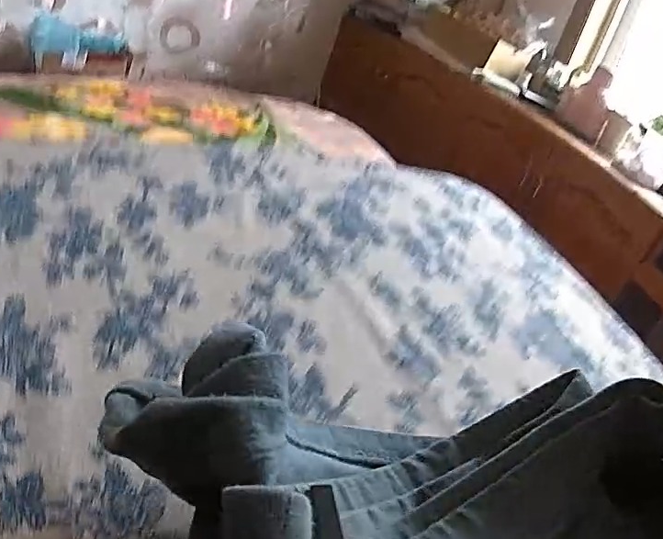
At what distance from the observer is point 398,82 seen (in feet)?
6.654

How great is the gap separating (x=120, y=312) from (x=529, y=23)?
6.896ft

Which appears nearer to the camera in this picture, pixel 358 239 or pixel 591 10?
pixel 358 239

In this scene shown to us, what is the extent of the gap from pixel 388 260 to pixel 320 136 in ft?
3.686

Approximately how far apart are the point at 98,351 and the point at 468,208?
1.286 ft

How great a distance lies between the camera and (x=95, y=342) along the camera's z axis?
222 millimetres

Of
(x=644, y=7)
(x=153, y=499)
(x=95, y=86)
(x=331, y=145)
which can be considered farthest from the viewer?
(x=644, y=7)

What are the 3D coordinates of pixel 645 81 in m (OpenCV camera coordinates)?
(1.131, -0.715, 1.746)

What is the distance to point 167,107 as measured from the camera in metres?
1.262

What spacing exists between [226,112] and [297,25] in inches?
39.80

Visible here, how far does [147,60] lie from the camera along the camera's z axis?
6.414 ft

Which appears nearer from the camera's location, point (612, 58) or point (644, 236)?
point (644, 236)

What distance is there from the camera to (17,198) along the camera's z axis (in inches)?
11.42

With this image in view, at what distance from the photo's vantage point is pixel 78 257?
0.266 metres

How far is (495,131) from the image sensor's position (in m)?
1.713

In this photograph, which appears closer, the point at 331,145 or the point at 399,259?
the point at 399,259

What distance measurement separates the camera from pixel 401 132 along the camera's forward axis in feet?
6.664

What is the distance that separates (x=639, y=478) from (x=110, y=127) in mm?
1103

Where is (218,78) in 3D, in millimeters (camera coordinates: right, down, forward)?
(-424, -766, 2127)

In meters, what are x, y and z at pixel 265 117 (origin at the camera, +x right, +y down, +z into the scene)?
(-0.162, -0.400, 1.438)

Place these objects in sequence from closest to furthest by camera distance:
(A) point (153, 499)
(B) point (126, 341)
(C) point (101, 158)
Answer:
1. (A) point (153, 499)
2. (B) point (126, 341)
3. (C) point (101, 158)

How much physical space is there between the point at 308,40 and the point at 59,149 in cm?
205.6

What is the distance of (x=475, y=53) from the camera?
1833mm
